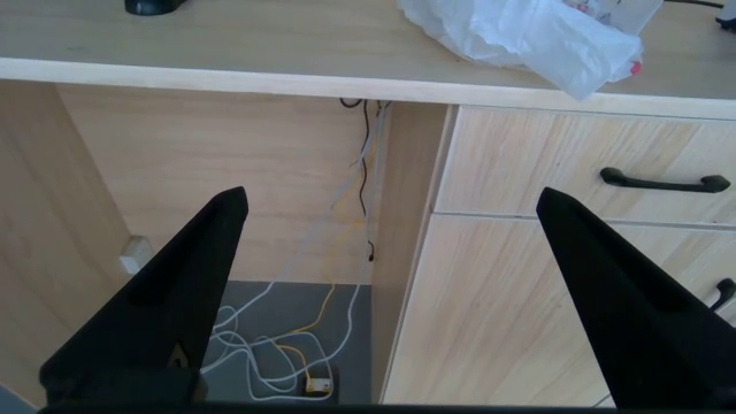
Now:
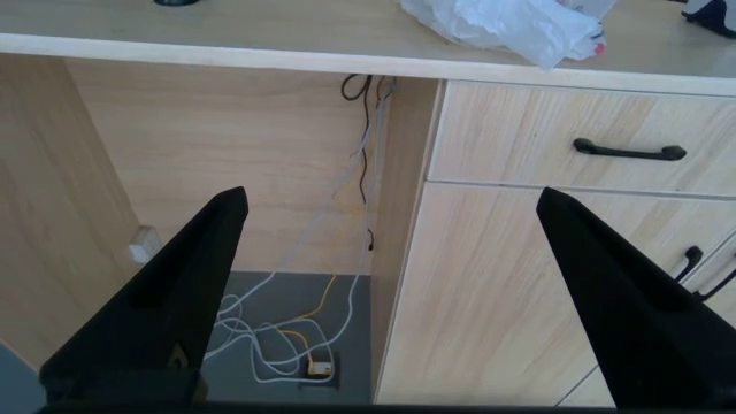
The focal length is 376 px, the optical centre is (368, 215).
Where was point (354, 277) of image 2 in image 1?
[355, 288]
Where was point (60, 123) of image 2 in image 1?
[40, 133]
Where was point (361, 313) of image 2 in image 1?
[361, 326]
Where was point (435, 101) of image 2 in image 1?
[444, 125]
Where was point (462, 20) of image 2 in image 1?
[479, 38]
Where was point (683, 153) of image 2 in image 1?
[726, 184]
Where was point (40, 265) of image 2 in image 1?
[20, 284]
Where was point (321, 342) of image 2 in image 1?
[320, 357]
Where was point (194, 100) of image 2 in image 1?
[185, 107]
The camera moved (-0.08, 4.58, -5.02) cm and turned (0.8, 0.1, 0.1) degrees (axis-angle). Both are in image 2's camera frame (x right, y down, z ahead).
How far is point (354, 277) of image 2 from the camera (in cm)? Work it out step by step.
In image 1: (355, 288)
Lens distortion: small
Without the rotation = (355, 288) rotated by (-0.8, -0.1, -0.1) degrees = (354, 293)
Disparity in y = 293 - 277 = 16 px
Pixels from centre = 293 - 215 = 78 px
Depth = (focal length * move down - pixels from centre * move ahead) / disparity = (376 * 4.58 - 78 * (-5.02)) / 16 = (1722.08 - (-391.56)) / 16 = 2113.64 / 16 = 132.1 cm
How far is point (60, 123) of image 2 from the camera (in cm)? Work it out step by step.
In image 1: (40, 133)
Lens distortion: small
Without the rotation = (40, 133) rotated by (-0.8, -0.1, -0.1) degrees = (40, 139)
Disparity in x = 40 - 60 = -20 px
Pixels from centre = 40 - 368 = -328 px
Depth = (focal length * move right - pixels from centre * move ahead) / disparity = (376 * (-0.08) - (-328) * (-5.02)) / (-20) = (-30.08 - 1646.56) / (-20) = -1676.64 / (-20) = 83.8 cm
